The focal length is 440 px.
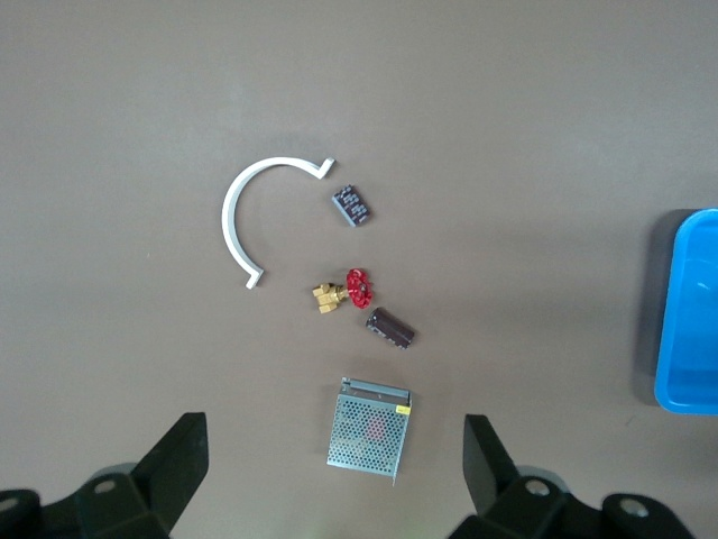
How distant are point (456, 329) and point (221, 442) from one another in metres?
0.389

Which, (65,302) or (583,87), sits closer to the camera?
(583,87)

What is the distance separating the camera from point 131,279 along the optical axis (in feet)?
1.999

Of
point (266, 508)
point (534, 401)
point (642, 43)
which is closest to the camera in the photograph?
point (642, 43)

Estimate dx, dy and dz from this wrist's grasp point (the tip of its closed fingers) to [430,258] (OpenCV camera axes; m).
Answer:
(0.099, -0.083, 0.409)

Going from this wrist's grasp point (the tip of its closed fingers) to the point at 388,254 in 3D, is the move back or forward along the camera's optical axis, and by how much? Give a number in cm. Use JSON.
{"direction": "forward", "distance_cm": 41.2}

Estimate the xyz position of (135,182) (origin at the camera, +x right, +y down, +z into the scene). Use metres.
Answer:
(-0.306, -0.123, 0.581)

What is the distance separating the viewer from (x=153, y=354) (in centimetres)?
63.1

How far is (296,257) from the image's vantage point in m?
0.586

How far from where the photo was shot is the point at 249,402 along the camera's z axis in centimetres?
63.6

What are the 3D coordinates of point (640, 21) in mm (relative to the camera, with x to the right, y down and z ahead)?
(322, -292, 500)

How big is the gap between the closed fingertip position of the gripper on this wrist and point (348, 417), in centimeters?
44.3

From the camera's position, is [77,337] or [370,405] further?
[77,337]

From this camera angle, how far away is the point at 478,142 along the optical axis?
539mm

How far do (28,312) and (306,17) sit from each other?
1.868 ft

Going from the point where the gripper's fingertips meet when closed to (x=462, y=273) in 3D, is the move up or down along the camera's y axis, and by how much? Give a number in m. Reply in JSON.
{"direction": "up", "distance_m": 0.063}

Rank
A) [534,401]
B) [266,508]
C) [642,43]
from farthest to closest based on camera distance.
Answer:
[266,508] > [534,401] > [642,43]

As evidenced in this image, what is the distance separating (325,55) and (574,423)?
1.944 ft

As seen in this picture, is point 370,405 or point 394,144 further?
point 370,405

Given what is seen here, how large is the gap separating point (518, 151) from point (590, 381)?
0.326 m

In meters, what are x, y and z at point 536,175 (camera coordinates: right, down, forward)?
(0.218, -0.123, 0.543)

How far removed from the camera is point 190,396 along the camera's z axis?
0.640 metres

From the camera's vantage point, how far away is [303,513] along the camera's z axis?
666 millimetres

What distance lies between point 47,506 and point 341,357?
512 mm

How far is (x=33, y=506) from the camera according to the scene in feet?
0.324

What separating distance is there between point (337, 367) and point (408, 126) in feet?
1.109

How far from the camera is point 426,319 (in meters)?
0.590
